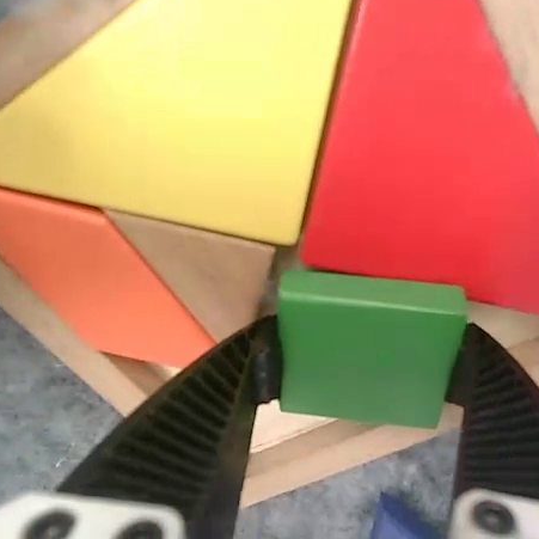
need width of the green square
About 3.5cm
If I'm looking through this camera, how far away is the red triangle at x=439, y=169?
About 9.9cm
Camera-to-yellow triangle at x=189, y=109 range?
About 9.8cm
